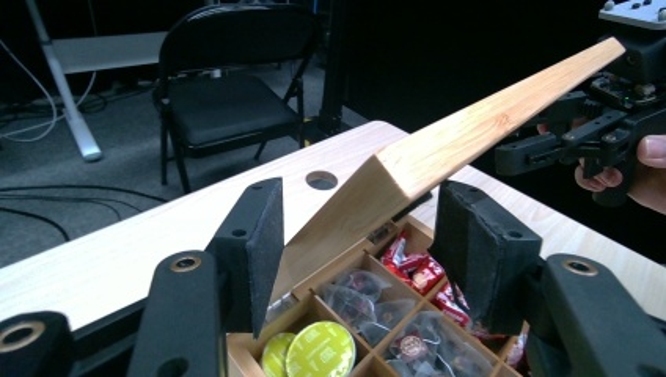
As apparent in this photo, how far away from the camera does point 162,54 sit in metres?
0.782

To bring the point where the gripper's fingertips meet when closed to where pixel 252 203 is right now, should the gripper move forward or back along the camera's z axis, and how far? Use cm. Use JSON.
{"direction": "back", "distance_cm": 2.7}

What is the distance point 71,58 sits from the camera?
159.0 centimetres

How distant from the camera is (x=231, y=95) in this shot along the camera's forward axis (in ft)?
3.892

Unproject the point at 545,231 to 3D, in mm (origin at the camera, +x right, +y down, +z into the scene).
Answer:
(309, 63, 492)

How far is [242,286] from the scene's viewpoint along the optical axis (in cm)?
7.4

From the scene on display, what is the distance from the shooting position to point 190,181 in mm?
1455

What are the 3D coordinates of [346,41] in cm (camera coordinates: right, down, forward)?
(6.1, -67.3, 155.7)

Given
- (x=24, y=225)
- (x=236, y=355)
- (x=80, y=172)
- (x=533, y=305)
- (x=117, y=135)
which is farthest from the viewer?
(x=117, y=135)

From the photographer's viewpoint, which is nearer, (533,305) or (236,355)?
(533,305)

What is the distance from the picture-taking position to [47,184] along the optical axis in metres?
1.349

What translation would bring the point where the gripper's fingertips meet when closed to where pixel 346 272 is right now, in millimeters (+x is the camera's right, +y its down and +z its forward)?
(3, 69, 195)

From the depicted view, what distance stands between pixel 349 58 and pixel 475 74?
0.615 metres

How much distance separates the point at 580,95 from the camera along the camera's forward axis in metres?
0.272

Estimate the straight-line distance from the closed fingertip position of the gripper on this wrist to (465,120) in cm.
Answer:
4.3

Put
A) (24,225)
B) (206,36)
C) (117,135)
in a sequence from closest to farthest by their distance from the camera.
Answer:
(206,36)
(24,225)
(117,135)

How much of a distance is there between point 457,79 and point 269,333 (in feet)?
4.213

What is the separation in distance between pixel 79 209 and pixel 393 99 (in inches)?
53.50

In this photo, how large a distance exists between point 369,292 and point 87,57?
1.928m

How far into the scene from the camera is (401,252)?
344mm

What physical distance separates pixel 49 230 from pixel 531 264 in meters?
1.514

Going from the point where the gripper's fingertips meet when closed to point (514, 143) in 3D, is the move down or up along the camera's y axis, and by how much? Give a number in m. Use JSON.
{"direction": "up", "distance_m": 0.040}

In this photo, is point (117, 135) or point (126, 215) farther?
point (117, 135)

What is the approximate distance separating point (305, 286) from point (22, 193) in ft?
5.045

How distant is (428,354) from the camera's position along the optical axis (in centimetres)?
26.4

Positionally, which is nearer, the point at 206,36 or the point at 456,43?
the point at 206,36

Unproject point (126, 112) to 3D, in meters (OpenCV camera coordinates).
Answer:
(-1.130, -0.418, 1.854)
